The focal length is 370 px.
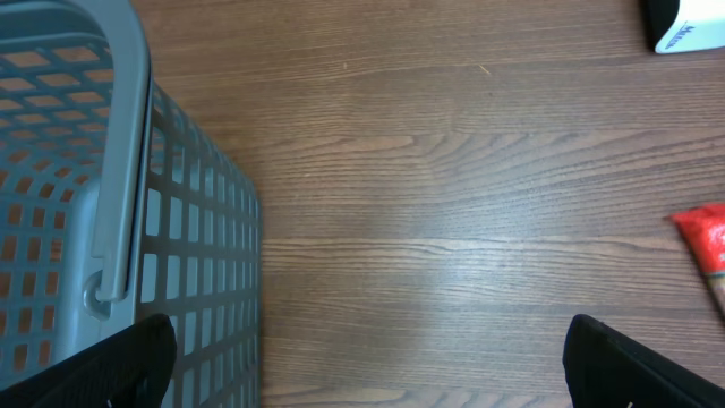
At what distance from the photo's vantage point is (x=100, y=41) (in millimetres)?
207

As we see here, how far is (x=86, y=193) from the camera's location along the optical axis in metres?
0.447

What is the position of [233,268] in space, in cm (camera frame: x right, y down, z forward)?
(-11.9, 5.7, 33.4)

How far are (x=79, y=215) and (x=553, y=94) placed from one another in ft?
1.924

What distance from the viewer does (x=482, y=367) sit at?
0.390 m

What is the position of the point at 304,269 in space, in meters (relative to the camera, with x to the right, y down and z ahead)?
(-0.071, 0.075, 0.432)

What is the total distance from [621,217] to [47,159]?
616mm

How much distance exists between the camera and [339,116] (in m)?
0.460

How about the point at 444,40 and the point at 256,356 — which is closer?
the point at 256,356

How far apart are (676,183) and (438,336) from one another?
309 millimetres

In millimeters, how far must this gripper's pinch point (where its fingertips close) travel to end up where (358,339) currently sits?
336

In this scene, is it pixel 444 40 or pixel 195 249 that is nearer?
pixel 195 249

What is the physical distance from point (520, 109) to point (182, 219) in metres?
0.381

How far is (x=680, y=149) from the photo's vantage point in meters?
0.404

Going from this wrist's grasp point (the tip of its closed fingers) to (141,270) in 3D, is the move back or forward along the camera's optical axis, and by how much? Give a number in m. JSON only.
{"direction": "forward", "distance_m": 0.072}

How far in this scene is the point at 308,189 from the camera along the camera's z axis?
0.448 m

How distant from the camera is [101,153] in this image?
395 mm

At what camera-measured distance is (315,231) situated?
1.439ft

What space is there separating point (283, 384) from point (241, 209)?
20.6 cm

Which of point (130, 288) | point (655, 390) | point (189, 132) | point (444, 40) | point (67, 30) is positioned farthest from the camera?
point (444, 40)

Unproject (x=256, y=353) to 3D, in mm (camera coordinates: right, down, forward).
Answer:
(-117, 159, 396)

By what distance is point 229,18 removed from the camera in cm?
50.6

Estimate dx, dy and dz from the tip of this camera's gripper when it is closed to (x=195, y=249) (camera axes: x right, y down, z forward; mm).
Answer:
(-116, -3, 158)

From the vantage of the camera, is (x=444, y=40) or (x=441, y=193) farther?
(x=444, y=40)

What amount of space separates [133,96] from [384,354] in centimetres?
34.5

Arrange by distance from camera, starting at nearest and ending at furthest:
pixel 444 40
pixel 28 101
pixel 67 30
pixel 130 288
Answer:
pixel 130 288 < pixel 67 30 < pixel 28 101 < pixel 444 40

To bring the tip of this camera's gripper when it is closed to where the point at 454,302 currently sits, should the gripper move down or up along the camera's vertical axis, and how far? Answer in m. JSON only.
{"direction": "down", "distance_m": 0.073}
